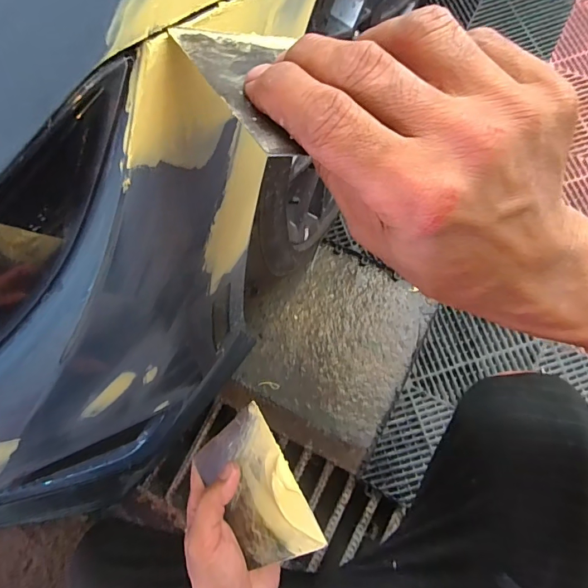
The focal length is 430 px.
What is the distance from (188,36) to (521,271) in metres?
0.181

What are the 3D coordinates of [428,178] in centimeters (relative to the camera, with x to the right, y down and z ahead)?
(4.4, -3.8, 14.3)

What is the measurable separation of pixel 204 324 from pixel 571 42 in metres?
1.132

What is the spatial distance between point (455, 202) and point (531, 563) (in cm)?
37.2

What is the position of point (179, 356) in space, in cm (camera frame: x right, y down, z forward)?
(-11.1, 6.1, 40.4)

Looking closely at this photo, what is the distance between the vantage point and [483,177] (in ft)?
0.482

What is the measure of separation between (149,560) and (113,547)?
0.052m

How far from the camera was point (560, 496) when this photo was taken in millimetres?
352

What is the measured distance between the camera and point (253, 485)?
36.2 centimetres

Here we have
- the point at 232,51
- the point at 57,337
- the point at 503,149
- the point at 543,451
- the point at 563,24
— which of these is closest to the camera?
the point at 503,149

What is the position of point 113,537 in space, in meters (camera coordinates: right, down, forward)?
(-0.245, 0.329, 0.562)

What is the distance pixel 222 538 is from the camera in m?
0.343

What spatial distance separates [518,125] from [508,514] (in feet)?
1.123

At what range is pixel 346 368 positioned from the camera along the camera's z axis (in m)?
0.857

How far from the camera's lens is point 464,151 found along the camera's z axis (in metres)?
0.144

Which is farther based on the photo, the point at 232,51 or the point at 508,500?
the point at 508,500

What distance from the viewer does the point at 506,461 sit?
1.191 ft

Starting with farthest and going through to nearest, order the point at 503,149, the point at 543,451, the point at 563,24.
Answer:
the point at 563,24
the point at 543,451
the point at 503,149

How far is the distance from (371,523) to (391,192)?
0.795 meters

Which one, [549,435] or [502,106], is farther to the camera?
[549,435]

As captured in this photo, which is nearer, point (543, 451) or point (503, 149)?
point (503, 149)

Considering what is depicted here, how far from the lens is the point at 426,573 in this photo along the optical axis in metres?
0.426

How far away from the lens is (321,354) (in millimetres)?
862
